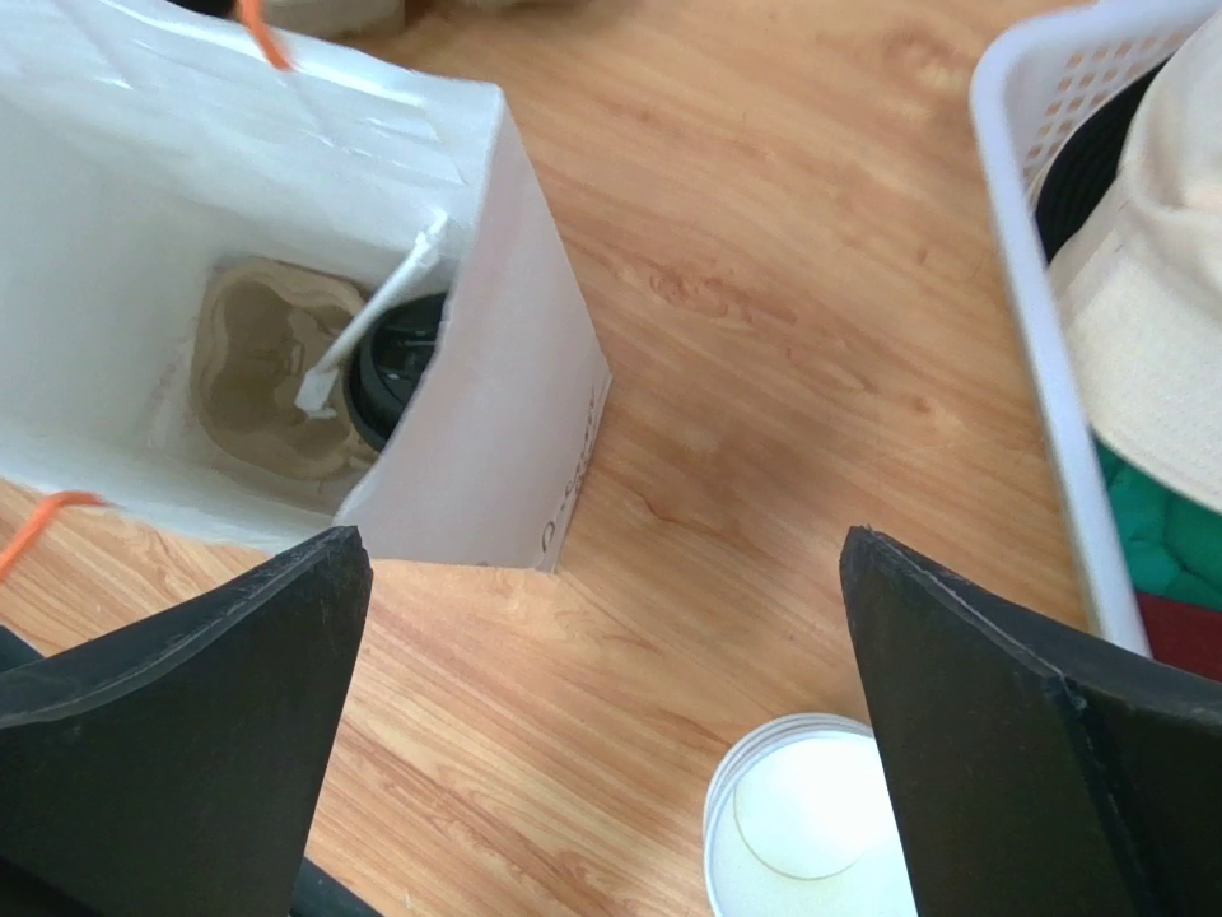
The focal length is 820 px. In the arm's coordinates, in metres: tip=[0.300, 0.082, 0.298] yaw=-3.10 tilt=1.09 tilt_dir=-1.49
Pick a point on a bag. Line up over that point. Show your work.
Bag: pixel (509, 382)
Where the gripper would land: (648, 604)
Error right in the image ≈ -0.036 m
Error up in the image ≈ 0.059 m
Image right, in the arm's axes = (cos(yaw), sin(yaw)) = (cos(-3.10), sin(-3.10)) = (-0.999, -0.042)
Image up, in the arm's axes = (-sin(yaw), cos(yaw)) = (0.042, -0.999)
Move = error right × image right + error up × image up = -0.036 × (-0.999, -0.042) + 0.059 × (0.042, -0.999) = (0.038, -0.057) m
New position = tip + move = (0.300, 0.082) + (0.038, -0.057) = (0.338, 0.025) m
Length of the move = √(0.038² + (-0.057)²) = 0.069 m
Lined up to begin with (within 0.02 m)? 0.069 ≥ 0.02, so no
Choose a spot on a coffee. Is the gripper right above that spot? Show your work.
Coffee: pixel (399, 359)
Where the gripper would land: (648, 604)
Error right in the image ≈ -0.096 m
Error up in the image ≈ 0.093 m
Image right, in the arm's axes = (cos(yaw), sin(yaw)) = (cos(-3.10), sin(-3.10)) = (-0.999, -0.042)
Image up, in the arm's axes = (-sin(yaw), cos(yaw)) = (0.042, -0.999)
Move = error right × image right + error up × image up = -0.096 × (-0.999, -0.042) + 0.093 × (0.042, -0.999) = (0.100, -0.089) m
New position = tip + move = (0.300, 0.082) + (0.100, -0.089) = (0.400, -0.007) m
Length of the move = √(0.100² + (-0.089)²) = 0.134 m
Lined up (within 0.02 m)? 0.134 ≥ 0.02, so no
